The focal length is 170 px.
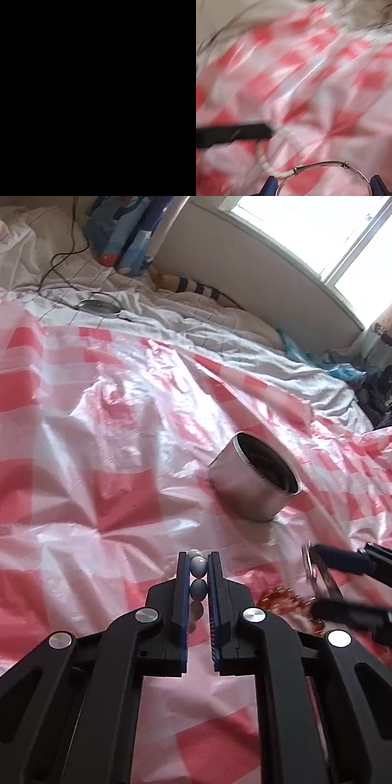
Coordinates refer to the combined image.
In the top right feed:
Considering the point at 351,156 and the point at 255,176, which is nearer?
the point at 351,156

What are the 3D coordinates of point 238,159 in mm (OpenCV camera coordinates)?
(-94, 93, 258)

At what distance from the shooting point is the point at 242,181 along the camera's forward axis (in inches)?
9.04

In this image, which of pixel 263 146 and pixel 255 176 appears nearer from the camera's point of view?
pixel 255 176

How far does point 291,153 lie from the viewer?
225 mm

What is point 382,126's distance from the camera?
205mm

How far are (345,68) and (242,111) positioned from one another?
0.235 meters

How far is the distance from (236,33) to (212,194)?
0.420 m

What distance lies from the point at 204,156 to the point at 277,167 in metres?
0.136

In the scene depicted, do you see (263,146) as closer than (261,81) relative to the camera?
Yes

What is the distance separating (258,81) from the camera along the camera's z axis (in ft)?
1.169

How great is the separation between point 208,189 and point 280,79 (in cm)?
25.7

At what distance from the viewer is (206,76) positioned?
0.359 m

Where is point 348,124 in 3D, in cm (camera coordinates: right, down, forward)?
(8.1, 3.9, 24.9)

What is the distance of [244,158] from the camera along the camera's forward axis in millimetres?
261

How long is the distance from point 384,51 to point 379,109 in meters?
0.228

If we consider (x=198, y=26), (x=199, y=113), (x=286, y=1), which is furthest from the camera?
(x=198, y=26)

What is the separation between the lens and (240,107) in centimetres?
33.4

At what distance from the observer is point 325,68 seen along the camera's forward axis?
402 mm

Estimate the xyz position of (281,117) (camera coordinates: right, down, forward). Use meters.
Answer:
(-0.025, 0.039, 0.349)

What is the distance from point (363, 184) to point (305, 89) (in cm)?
24.5

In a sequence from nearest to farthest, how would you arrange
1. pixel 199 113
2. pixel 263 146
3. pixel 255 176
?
pixel 255 176, pixel 263 146, pixel 199 113

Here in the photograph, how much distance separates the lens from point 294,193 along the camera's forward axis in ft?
0.559
